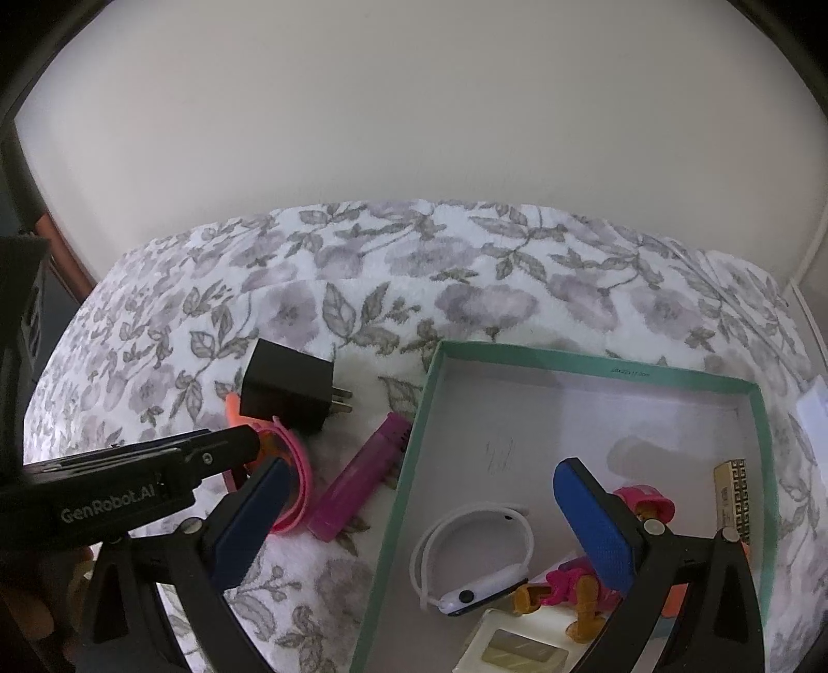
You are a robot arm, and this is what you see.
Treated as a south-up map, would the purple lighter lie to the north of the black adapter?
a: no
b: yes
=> b
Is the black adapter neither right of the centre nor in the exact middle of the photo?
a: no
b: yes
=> b
